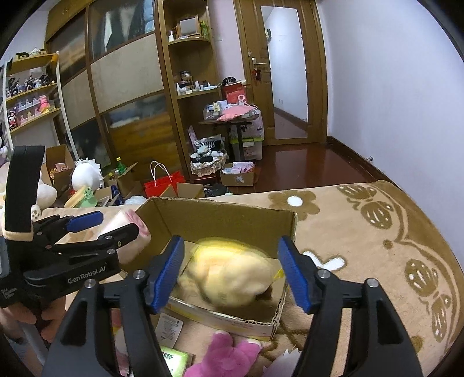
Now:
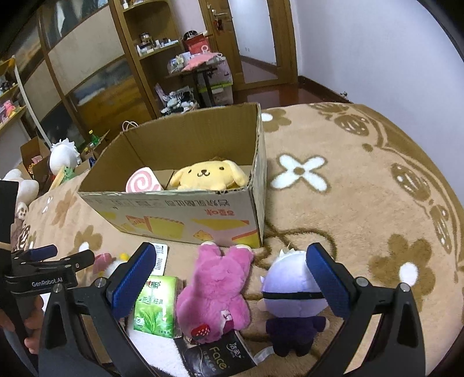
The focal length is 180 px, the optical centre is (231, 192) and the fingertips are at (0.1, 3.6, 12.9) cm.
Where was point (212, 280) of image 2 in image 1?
[221, 368]
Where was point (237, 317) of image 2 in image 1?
out of view
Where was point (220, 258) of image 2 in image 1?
[232, 349]
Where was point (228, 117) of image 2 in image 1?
[263, 218]
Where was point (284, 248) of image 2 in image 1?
[289, 347]
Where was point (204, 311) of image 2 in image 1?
out of view
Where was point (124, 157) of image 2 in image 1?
[150, 221]
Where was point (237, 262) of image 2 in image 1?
[246, 355]
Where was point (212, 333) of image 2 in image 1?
out of view
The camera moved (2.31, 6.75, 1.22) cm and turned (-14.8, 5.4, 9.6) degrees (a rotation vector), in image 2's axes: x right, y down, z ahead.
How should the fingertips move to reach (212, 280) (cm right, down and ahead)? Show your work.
In image 1: (221, 368)
Lens distortion: too large to triangulate
Depth ≈ 14.9 cm
Right of the camera ≈ -1.8 cm
Down from the camera ≈ 7.9 cm
Offset = (right, down, depth) − fingertips = (-1.8, 7.9, 14.9) − (0.1, 3.6, 12.9) = (-1.9, 4.3, 2.0) cm
Would closing now pinch that exact spot? no
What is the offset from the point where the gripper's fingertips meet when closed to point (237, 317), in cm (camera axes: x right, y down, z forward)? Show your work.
In image 1: out of view, so can't triangulate
Depth ≈ 14.2 cm
Right of the camera ≈ 0.6 cm
Down from the camera ≈ 12.0 cm
Offset = (right, down, depth) − fingertips = (0.6, 12.0, 14.2) − (0.1, 3.6, 12.9) = (0.5, 8.4, 1.3) cm
Would closing now pinch that exact spot? no
